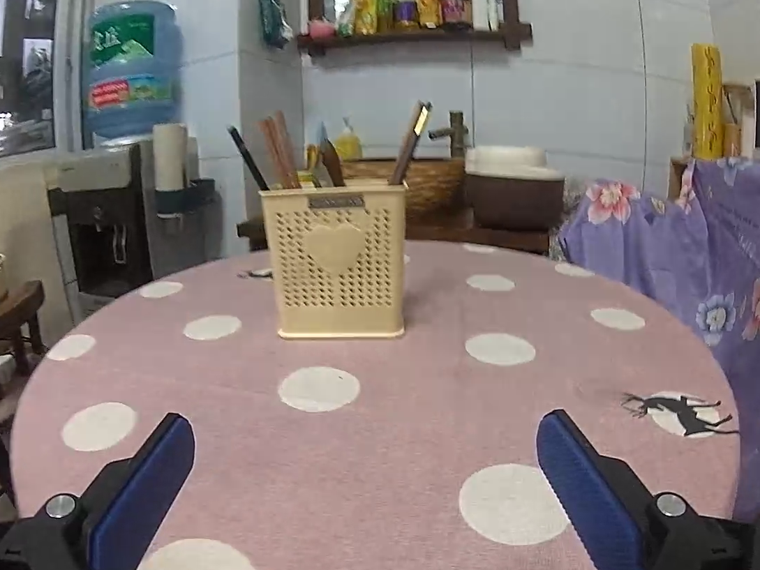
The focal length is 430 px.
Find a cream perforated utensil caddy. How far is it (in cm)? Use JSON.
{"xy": [336, 243], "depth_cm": 41.1}
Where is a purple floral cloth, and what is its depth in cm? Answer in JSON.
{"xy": [715, 262], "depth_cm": 79.4}
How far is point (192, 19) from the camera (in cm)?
100.7
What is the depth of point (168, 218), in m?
1.01
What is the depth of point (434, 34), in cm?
114.7
